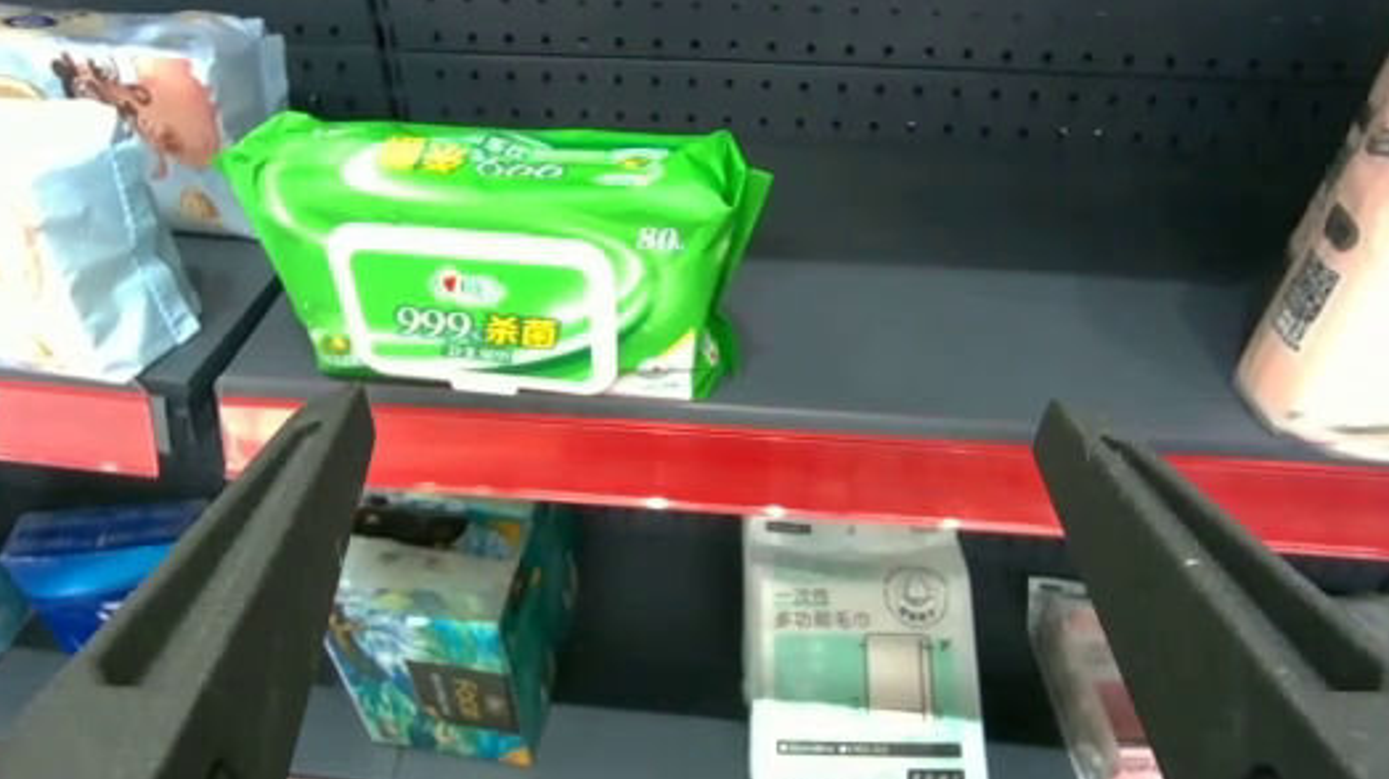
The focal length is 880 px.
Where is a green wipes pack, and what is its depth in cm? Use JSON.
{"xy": [502, 260], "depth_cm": 33.2}
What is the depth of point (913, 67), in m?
0.55
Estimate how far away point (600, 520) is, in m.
0.82
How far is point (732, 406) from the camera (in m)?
0.38
